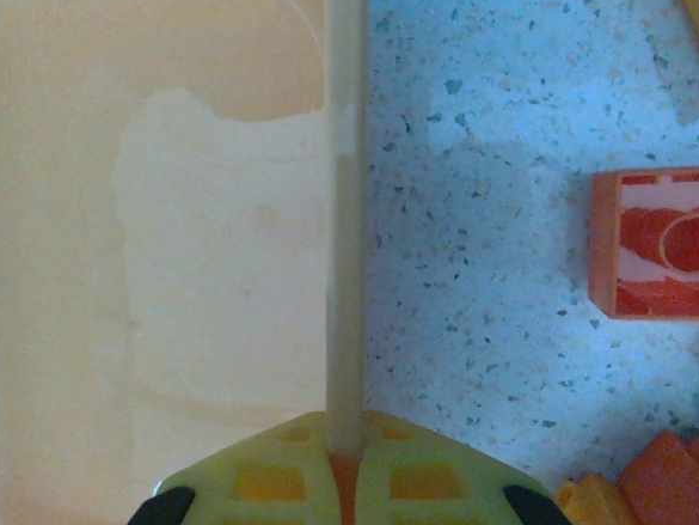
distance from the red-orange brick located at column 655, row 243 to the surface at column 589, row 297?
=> 26 mm
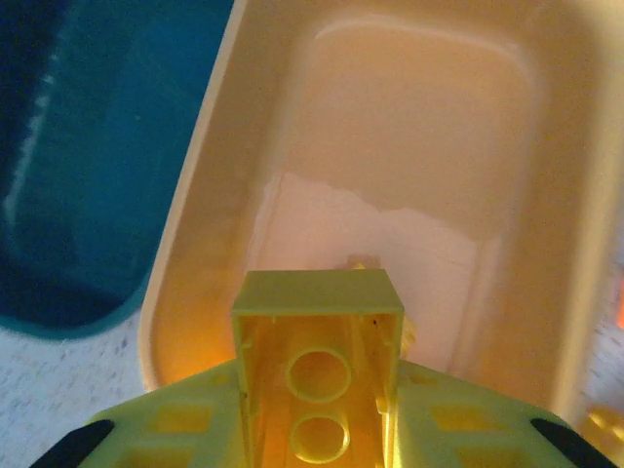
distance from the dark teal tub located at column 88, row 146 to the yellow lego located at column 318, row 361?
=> 228 mm
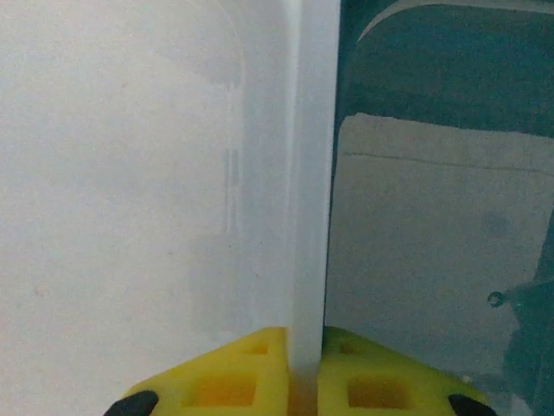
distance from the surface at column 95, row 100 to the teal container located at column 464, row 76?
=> 122 mm
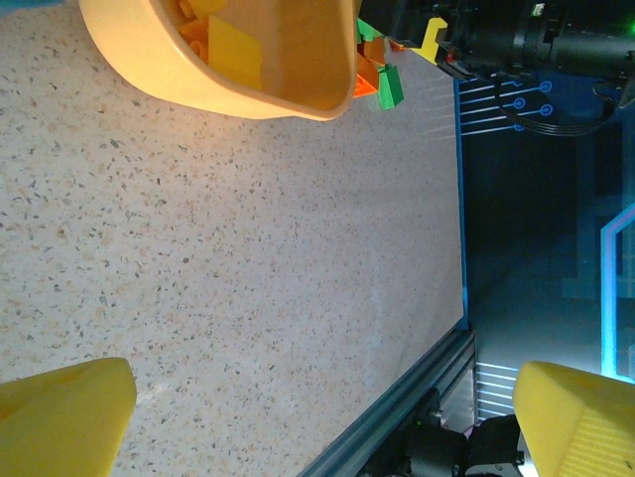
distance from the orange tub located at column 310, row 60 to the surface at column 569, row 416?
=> 259 mm
